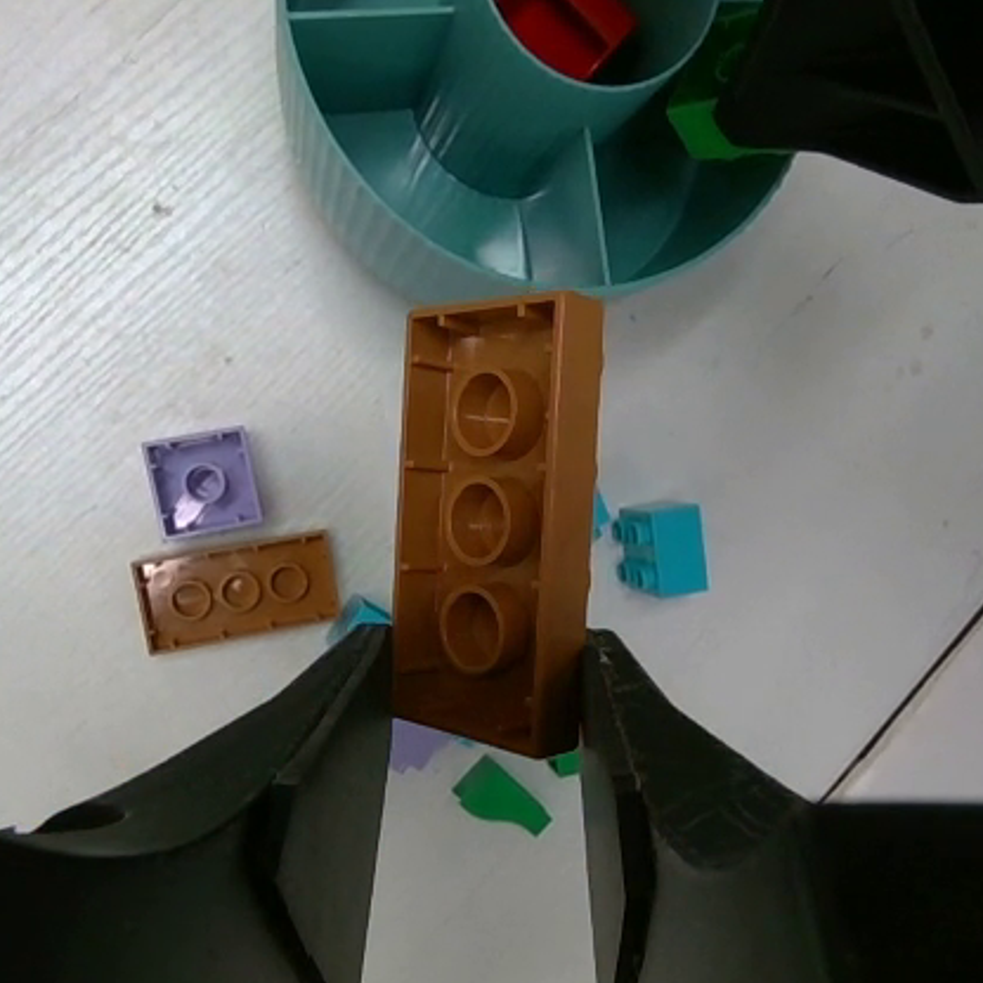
Between the purple square at (202,483) and the image centre, which has the larger pixel x-coordinate, the object or the centre?
(A) the object (B) the centre
(B) the centre
If the picture were rotated 90 degrees to the right, would the purple square at (202,483) sit above or below the blue brick at (660,537)?
(A) above (B) below
(A) above
